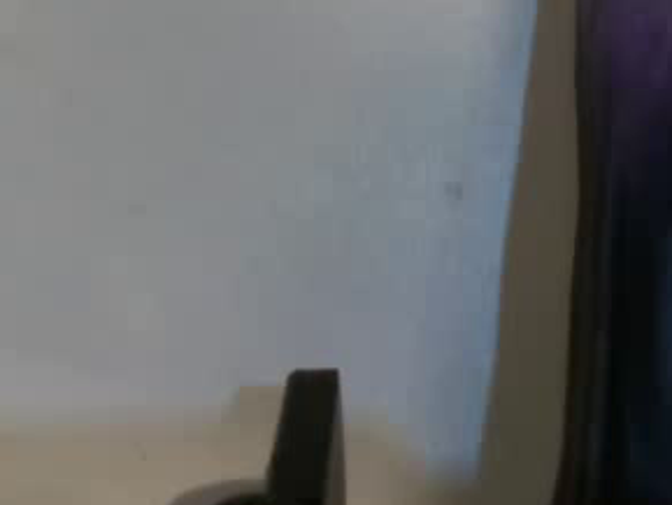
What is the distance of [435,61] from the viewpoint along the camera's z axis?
23.0 centimetres

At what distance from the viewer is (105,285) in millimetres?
228

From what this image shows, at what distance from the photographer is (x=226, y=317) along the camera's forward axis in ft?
0.75

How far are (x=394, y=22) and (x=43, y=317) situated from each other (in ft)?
0.24

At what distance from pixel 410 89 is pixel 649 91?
0.04 m

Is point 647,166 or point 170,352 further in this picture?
point 170,352

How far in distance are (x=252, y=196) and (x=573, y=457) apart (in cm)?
6.8

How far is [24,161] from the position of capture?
0.752ft

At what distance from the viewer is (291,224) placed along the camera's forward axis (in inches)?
9.00

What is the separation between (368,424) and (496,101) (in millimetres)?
57

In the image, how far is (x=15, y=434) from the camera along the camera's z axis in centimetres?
22.7

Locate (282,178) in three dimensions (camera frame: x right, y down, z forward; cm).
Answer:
(-0.9, -1.2, 22.9)

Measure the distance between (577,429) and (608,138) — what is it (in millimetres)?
41

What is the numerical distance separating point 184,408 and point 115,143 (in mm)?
44

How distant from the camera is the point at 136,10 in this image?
0.758ft

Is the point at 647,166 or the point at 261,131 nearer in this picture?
the point at 647,166

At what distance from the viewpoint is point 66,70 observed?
23.0 cm

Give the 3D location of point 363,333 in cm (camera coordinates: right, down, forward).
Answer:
(0.5, 1.3, 22.8)

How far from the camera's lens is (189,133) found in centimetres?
23.0

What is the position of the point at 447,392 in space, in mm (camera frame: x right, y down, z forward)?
(18, 22, 227)

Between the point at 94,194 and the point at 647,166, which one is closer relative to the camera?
the point at 647,166
